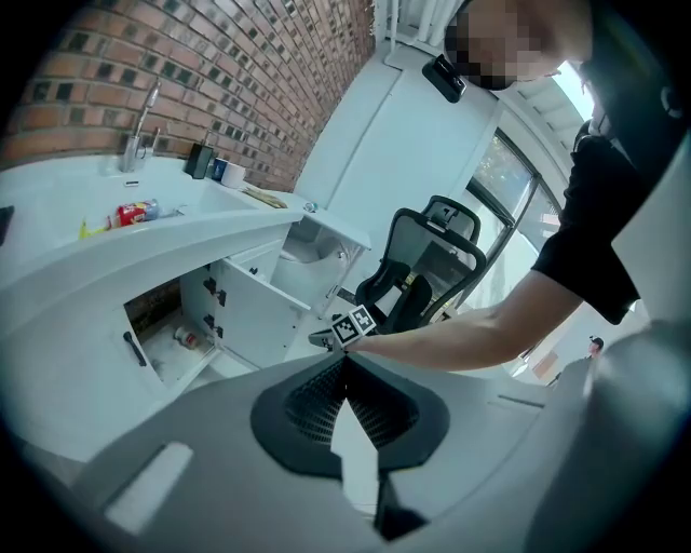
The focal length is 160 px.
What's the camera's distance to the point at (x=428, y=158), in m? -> Approx. 1.156 metres.
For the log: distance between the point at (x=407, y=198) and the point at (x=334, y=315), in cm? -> Approx. 122.3 centimetres.
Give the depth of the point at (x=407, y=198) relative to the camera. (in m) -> Approx. 1.310 metres.
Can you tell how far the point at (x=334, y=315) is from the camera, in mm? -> Approx. 1422 millimetres.
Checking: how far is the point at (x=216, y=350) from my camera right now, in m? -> Approx. 0.553 metres.
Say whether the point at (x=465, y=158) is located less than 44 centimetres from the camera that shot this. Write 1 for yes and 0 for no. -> 0
